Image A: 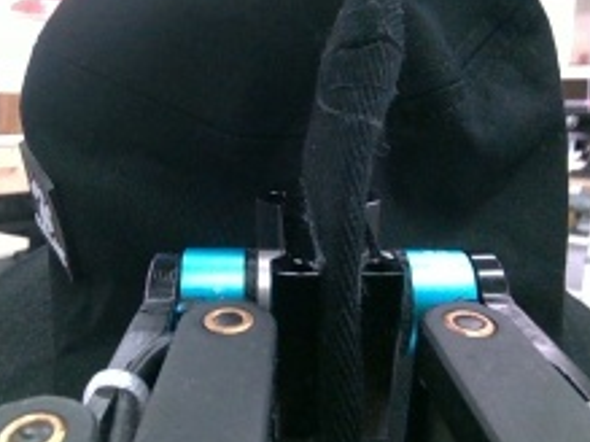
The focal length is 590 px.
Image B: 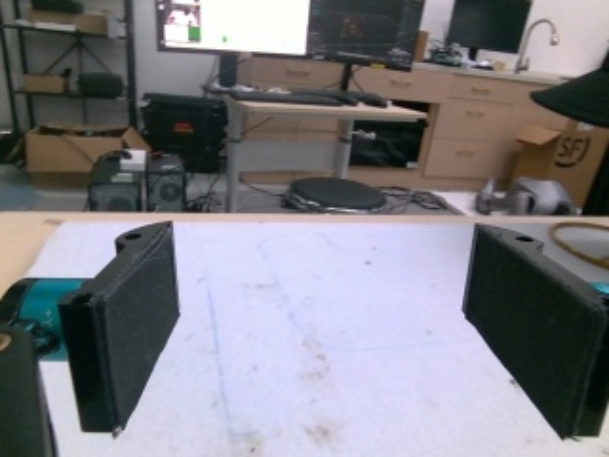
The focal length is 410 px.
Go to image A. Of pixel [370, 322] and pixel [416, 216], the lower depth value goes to pixel [370, 322].
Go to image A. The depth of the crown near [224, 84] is 132 mm.
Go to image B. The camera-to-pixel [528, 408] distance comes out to 229 mm.
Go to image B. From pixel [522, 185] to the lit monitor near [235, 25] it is 2002 mm.
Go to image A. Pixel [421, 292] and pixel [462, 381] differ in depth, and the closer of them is pixel [462, 381].
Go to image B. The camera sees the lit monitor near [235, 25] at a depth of 1581 mm.
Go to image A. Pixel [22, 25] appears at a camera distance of 2911 mm.
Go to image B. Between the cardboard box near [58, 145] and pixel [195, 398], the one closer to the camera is pixel [195, 398].
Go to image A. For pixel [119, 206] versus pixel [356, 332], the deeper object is pixel [119, 206].
